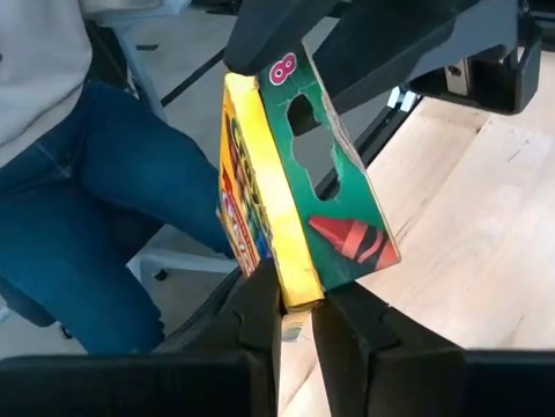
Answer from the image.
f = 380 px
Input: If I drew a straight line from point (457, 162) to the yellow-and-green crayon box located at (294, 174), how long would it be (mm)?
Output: 210 mm
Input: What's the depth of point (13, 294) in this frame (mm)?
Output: 625 mm
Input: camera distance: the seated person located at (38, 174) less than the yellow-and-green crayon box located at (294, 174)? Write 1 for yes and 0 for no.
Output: 0
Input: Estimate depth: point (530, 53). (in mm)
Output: 134 mm
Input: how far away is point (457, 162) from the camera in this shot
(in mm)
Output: 262 mm
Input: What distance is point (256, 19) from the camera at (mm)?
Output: 86 mm
